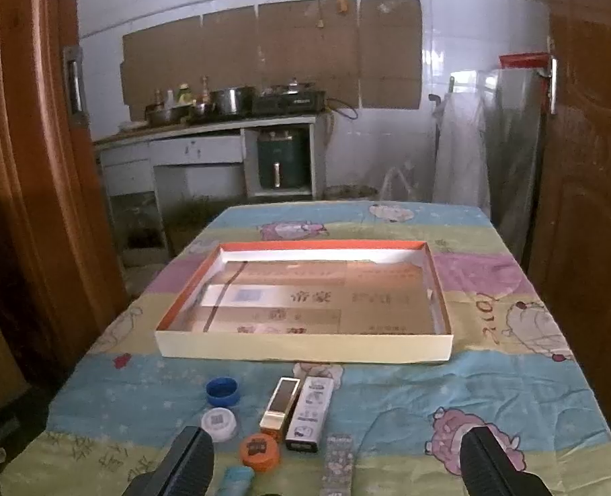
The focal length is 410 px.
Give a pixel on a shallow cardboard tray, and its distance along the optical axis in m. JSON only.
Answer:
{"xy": [304, 347], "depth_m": 0.379}

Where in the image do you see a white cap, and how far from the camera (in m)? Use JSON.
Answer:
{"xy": [219, 423], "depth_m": 0.306}

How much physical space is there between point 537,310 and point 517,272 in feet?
0.344

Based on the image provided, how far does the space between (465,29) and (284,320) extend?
7.126 ft

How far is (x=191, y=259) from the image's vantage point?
0.642 meters

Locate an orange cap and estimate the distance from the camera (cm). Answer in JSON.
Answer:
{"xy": [259, 451], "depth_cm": 27.5}

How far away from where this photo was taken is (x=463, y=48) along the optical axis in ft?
6.524

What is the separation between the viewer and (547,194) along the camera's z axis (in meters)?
1.097

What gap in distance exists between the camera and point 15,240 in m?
0.356

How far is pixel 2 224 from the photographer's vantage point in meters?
0.346

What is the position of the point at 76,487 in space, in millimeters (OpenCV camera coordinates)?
(-190, 179, 253)

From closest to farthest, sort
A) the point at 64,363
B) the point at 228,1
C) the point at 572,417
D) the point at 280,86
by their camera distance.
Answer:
the point at 572,417, the point at 64,363, the point at 280,86, the point at 228,1

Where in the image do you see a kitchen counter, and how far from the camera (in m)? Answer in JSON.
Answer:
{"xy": [213, 128], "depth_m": 1.851}

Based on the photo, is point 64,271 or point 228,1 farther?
point 228,1

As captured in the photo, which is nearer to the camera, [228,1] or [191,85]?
[228,1]

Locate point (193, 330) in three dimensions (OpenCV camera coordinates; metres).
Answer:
(-0.126, 0.089, 0.449)

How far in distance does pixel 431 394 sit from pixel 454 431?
45mm

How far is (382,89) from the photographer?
214.8 centimetres

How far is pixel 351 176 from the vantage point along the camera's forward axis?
2.326 m

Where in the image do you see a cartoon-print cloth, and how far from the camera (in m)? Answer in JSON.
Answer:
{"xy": [482, 400], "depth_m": 0.316}

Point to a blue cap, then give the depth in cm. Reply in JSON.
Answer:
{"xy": [222, 390], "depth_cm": 35.3}

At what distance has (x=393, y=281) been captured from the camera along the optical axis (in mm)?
512

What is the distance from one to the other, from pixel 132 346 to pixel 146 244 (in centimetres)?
195.9
